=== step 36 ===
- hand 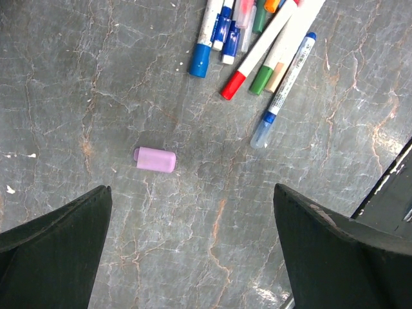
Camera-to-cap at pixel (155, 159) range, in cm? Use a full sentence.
The estimated depth of the cap at pixel (155, 159) from the camera is 29.3 centimetres.
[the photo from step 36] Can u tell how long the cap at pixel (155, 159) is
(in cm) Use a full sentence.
The object referred to as the cap at pixel (155, 159) is roughly 4.5 centimetres long.
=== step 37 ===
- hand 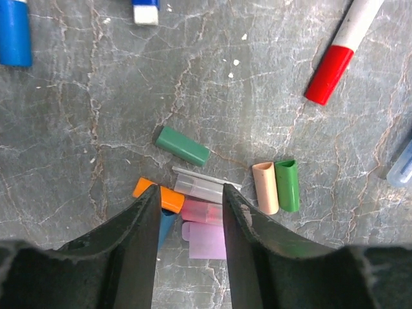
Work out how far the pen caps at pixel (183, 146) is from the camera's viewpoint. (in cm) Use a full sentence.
The distance between the lens and the pen caps at pixel (183, 146) is 15.8 centimetres.
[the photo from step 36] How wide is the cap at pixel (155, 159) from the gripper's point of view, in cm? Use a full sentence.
The cap at pixel (155, 159) is approximately 2.4 centimetres in width.
